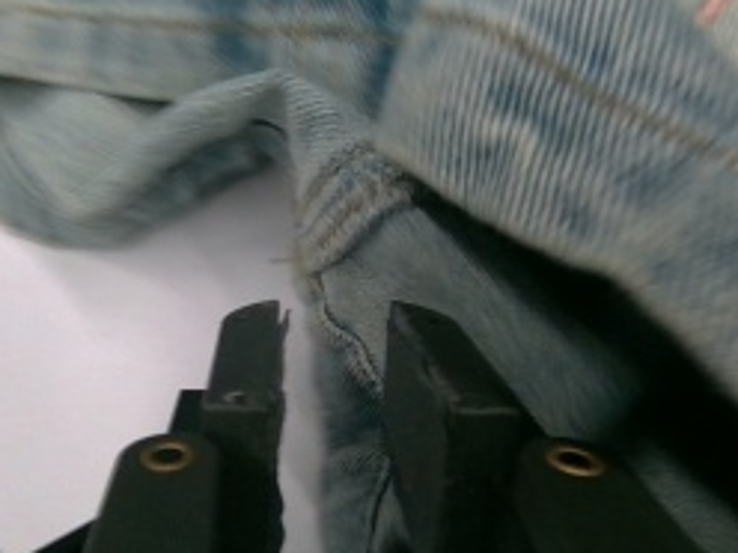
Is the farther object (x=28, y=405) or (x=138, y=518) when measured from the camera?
(x=28, y=405)

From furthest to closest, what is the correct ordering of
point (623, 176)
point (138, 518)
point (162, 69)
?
point (162, 69) → point (623, 176) → point (138, 518)

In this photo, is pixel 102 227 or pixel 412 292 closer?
pixel 412 292

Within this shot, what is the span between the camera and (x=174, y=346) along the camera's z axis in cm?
13.0

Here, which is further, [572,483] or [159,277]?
[159,277]

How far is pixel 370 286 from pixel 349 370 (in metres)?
0.016

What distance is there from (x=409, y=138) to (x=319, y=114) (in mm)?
17

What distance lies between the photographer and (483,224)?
92 mm

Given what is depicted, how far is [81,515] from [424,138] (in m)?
0.090

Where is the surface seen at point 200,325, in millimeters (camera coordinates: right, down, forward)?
(-35, 10, 131)

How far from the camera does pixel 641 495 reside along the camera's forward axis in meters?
0.065

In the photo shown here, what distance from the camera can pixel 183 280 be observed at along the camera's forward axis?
0.432 feet

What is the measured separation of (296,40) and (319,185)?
0.025 m

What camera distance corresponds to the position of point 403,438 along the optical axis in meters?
0.085

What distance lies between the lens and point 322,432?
0.103 metres

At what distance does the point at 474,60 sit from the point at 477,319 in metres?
0.036

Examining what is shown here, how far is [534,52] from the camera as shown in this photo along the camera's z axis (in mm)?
79

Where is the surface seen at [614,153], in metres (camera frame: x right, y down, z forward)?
(0.028, -0.014, 0.080)

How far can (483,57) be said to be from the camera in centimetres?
8.1

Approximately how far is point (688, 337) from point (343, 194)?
0.156 ft

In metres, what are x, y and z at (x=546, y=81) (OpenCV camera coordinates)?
(0.020, -0.022, 0.080)

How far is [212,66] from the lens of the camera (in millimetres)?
116

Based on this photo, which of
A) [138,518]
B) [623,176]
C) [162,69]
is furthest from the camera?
[162,69]
